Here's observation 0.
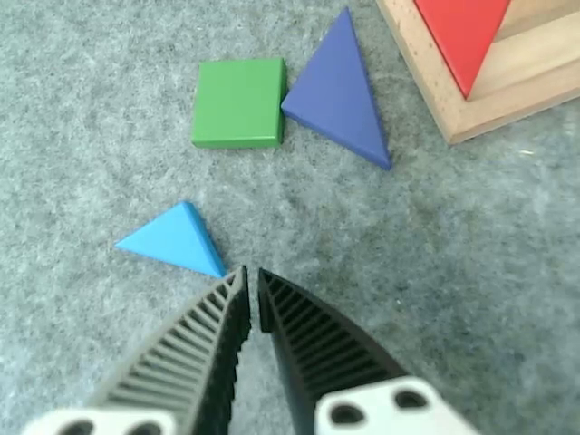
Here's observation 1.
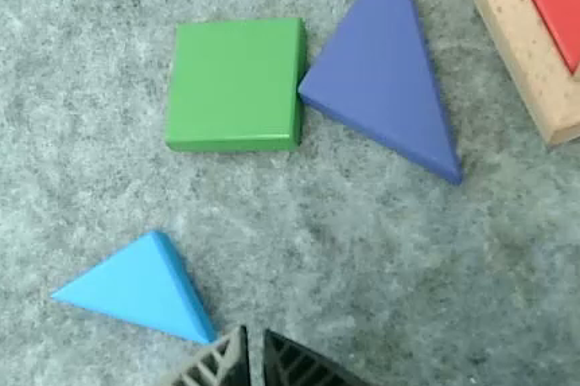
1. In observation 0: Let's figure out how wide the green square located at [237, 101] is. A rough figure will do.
About 4 cm, judging by the image.
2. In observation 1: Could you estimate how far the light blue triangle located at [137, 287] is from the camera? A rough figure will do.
About 15 cm.
